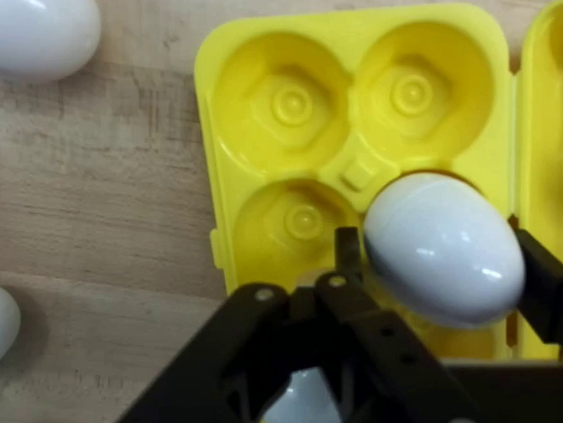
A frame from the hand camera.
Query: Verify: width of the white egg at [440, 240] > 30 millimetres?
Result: Yes.
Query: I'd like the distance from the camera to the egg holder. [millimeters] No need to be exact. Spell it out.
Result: One hundred sixty-one millimetres.
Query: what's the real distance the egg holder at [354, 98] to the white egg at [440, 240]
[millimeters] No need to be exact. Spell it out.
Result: Fifty-seven millimetres.
